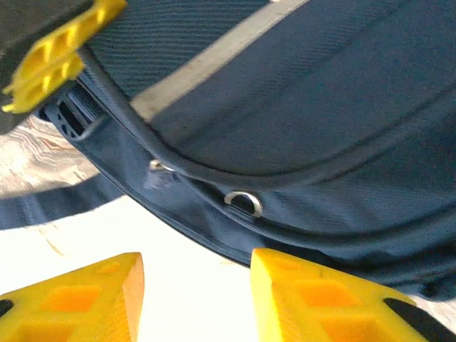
forward reach from the jaw tips to the loose strap - 14 cm
lateral correction for the loose strap - Left
